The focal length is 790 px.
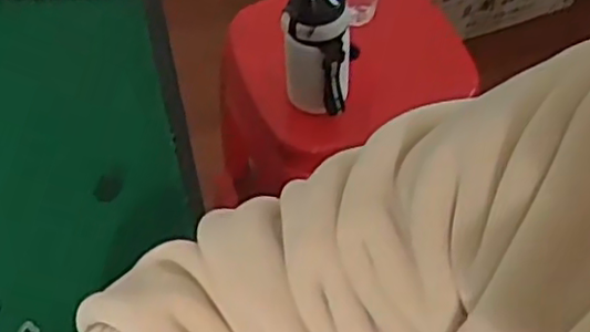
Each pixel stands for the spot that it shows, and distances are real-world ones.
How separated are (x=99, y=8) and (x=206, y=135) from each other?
703 millimetres

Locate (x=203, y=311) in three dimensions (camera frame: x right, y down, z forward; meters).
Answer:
(-0.045, 0.072, 0.390)

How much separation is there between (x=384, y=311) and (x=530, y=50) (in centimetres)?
137.7

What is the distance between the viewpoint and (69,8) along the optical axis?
64.6 cm

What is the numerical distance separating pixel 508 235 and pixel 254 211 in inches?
6.56

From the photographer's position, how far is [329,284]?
0.353 meters

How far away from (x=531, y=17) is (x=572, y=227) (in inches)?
53.98

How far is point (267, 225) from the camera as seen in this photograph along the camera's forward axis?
405 millimetres

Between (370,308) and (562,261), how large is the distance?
0.097 m

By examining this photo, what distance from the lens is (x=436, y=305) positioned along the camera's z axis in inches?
12.61

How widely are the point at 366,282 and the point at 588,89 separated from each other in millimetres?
124

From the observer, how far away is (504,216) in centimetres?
28.3

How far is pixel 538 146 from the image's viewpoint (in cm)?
27.5

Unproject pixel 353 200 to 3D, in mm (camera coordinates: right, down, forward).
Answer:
(26, 15, 349)

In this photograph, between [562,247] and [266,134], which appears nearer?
[562,247]

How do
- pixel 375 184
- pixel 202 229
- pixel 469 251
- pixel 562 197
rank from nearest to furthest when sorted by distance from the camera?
pixel 562 197
pixel 469 251
pixel 375 184
pixel 202 229

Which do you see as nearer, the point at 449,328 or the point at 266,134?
the point at 449,328

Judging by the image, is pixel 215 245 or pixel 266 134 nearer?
pixel 215 245

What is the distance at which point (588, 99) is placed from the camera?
0.269 metres

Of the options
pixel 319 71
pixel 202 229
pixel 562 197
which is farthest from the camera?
pixel 319 71

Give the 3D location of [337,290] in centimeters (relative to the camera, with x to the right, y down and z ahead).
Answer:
(1.9, 5.5, 35.2)

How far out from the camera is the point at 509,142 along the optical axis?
28.5 cm

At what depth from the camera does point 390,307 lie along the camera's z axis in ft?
1.108
